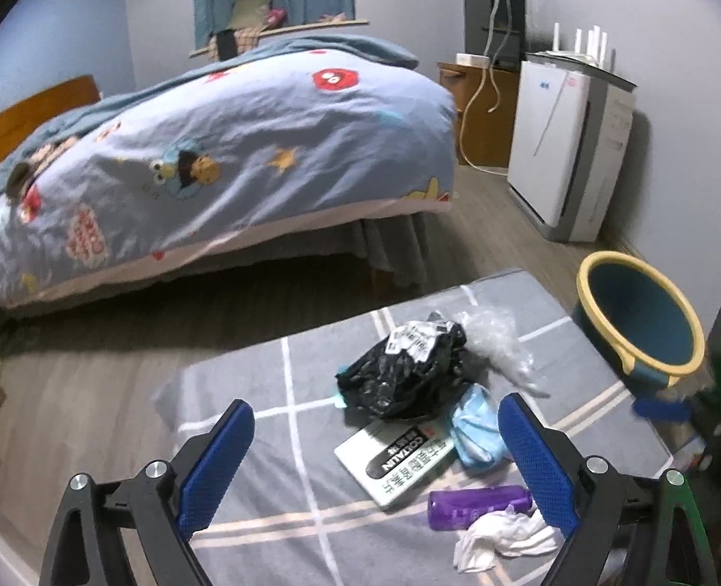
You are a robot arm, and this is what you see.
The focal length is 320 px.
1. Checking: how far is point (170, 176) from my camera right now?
494 millimeters
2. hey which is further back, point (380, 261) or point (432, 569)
point (380, 261)
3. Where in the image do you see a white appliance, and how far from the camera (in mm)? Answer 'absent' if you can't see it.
(563, 147), 725 millimeters
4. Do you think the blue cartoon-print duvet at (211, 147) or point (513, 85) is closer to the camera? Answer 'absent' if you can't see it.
the blue cartoon-print duvet at (211, 147)
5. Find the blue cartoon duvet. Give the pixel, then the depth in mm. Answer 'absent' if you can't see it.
(253, 126), 466 millimeters
